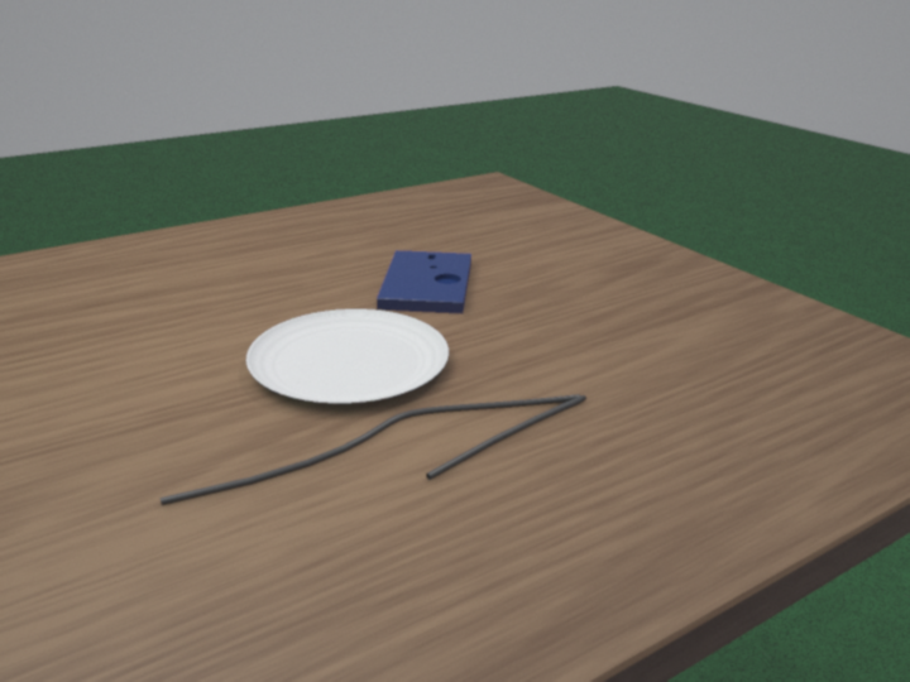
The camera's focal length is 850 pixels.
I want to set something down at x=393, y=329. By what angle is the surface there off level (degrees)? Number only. 17
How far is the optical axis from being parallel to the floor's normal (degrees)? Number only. 63
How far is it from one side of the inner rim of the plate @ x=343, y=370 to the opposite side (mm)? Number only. 138
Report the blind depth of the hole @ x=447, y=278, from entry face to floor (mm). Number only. 5
